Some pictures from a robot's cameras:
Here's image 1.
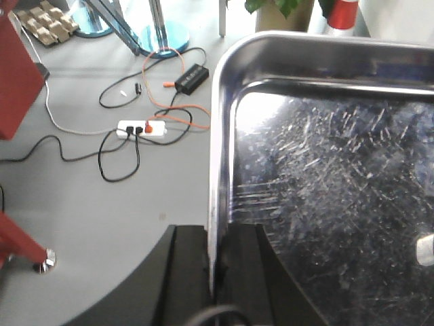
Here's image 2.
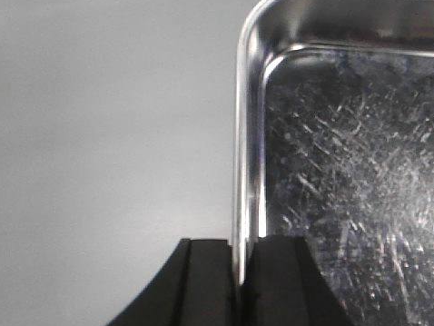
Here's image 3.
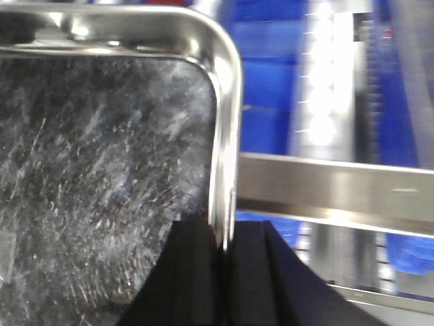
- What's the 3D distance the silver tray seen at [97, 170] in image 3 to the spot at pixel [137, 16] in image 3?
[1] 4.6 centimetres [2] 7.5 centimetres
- [2] 7.5 centimetres
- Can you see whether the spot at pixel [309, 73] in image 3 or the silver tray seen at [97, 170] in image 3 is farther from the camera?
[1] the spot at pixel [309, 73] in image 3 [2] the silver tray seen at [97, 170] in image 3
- [1] the spot at pixel [309, 73] in image 3
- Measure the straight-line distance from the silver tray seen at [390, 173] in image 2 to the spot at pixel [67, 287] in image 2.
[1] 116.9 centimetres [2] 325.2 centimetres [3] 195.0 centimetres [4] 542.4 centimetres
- [1] 116.9 centimetres
